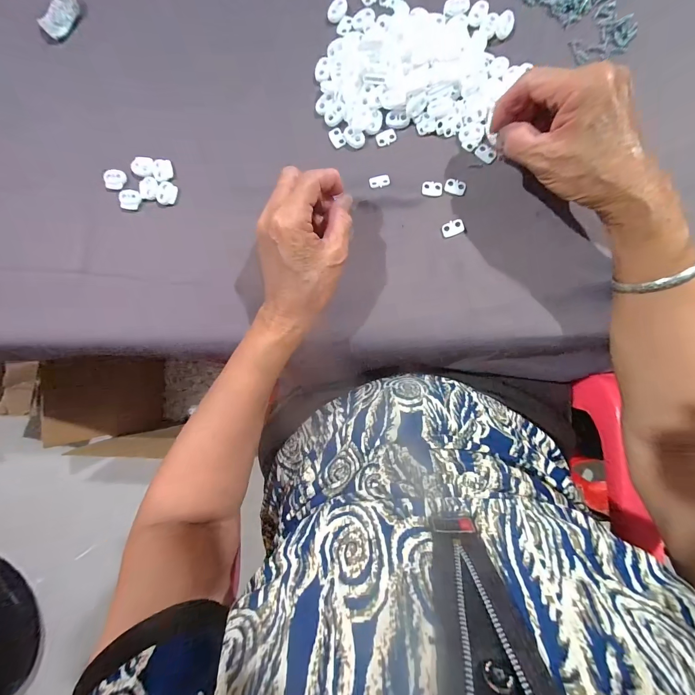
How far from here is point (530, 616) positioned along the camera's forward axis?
0.161 meters

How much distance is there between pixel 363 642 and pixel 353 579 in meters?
0.030

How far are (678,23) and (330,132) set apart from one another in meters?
0.420

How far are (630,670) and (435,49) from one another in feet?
1.434

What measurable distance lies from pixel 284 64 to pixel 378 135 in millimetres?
426

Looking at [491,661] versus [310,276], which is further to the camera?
[310,276]

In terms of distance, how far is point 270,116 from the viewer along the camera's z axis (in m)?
0.619

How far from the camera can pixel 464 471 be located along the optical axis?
25.2 cm

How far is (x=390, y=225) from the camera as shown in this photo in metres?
0.309

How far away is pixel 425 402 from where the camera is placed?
1.028 ft

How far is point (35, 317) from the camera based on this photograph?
31.62 inches

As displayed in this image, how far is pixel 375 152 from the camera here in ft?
1.024

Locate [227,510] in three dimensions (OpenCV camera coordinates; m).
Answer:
(-0.105, 0.142, 0.286)

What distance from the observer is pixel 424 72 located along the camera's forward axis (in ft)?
0.963

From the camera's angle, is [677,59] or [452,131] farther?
[677,59]

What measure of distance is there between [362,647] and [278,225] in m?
0.254

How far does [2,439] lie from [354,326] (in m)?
1.108

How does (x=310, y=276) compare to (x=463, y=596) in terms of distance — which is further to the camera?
(x=310, y=276)

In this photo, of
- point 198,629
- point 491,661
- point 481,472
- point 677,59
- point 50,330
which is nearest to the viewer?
point 491,661

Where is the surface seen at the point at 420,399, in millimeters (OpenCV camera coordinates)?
(70, 50, 316)

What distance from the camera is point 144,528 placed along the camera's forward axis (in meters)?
0.275

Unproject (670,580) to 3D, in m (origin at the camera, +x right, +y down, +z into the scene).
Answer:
(0.187, 0.135, 0.190)

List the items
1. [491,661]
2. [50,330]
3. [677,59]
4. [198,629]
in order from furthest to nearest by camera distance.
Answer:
[50,330] > [677,59] > [198,629] > [491,661]
